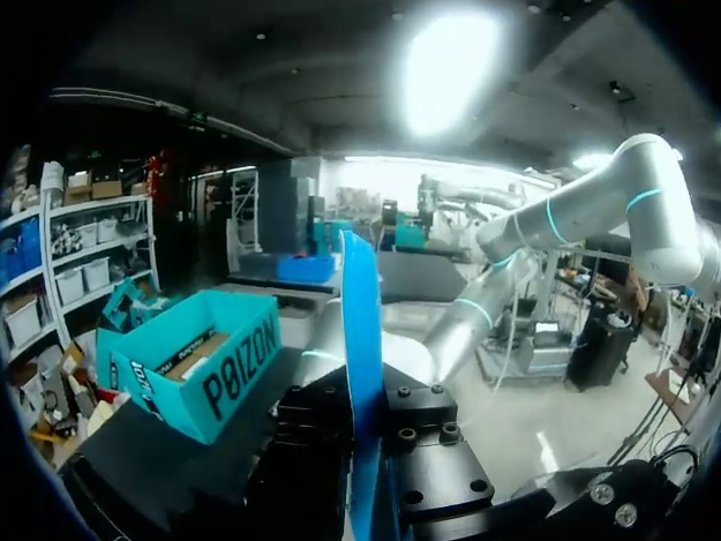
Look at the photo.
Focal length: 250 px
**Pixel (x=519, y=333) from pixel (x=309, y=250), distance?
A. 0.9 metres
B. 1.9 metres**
B

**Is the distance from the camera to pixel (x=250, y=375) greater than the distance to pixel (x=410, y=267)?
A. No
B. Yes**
A

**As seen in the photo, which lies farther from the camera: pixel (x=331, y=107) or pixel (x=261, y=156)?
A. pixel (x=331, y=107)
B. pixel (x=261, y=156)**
B

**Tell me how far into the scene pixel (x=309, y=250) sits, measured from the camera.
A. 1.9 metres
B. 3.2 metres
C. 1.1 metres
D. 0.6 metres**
A

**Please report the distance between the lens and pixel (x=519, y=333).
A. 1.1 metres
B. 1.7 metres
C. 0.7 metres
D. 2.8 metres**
B

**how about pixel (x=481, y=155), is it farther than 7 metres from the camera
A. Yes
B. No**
B

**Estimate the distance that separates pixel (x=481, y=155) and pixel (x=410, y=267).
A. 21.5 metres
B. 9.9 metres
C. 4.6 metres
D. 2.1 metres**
C

